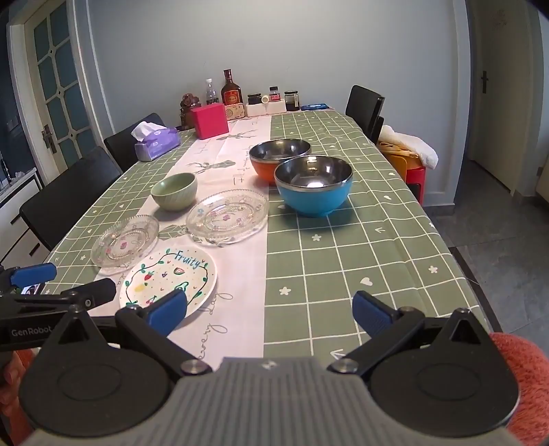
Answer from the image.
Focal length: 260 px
Question: How far should the jaws open to grab the blue steel-lined bowl near (305,192)?
Answer: 112 mm.

Question: How far away from the viewer does the blue steel-lined bowl near (305,192) sit?
Answer: 364 mm.

Question: Which one's further back, the small green ceramic bowl near (174,194) or the pink box?
Answer: The pink box.

